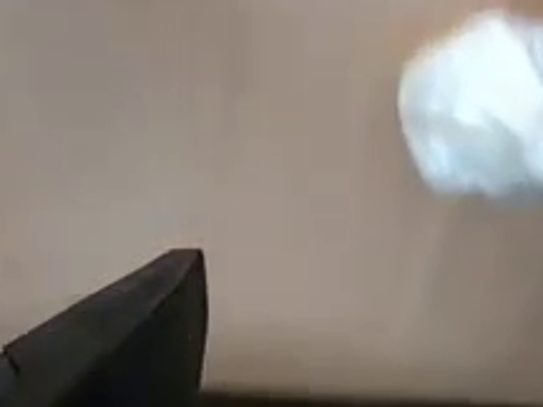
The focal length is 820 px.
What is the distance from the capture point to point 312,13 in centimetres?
13.1

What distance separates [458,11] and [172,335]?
2.89 inches

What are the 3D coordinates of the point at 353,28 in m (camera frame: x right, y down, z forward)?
(0.014, -0.029, 0.133)

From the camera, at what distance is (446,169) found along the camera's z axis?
0.128m

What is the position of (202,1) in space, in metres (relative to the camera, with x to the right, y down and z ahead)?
(-0.011, -0.032, 0.130)

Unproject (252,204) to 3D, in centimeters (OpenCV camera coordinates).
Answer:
(-0.3, 0.0, 15.4)

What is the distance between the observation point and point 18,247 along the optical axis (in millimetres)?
159

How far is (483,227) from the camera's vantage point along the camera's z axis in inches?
6.25

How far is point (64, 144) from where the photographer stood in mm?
145

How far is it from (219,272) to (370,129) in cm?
4.3

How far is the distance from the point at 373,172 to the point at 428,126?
0.024m

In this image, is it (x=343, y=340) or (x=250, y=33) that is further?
(x=343, y=340)

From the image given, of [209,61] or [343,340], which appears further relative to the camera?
[343,340]

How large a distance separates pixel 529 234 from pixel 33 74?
0.097 meters

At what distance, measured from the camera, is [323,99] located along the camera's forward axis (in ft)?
0.462

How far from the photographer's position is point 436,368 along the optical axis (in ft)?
0.598

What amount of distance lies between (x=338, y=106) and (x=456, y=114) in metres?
0.025

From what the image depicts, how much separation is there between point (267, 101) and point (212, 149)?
0.54 inches

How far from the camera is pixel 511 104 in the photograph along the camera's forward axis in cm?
11.9

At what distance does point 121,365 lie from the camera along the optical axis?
3.11 inches
